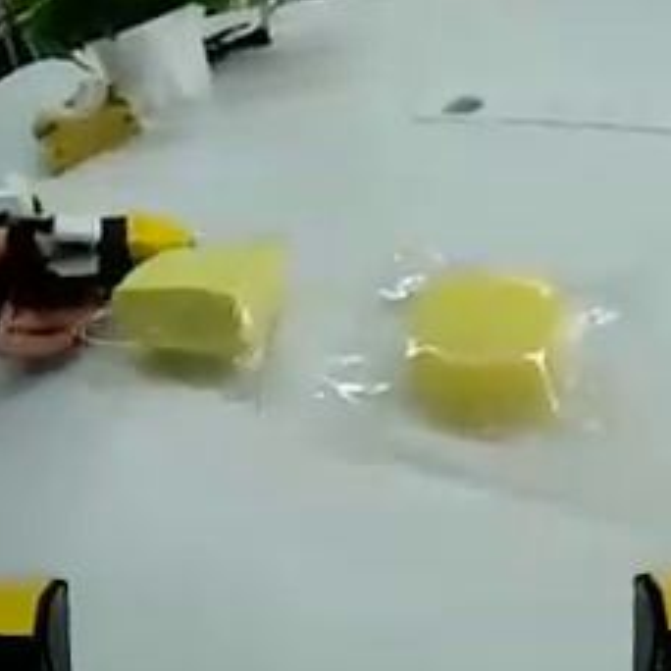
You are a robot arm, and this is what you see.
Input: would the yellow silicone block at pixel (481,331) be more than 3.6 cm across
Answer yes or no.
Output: yes
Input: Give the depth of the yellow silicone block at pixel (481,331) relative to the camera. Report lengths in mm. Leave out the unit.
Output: 286
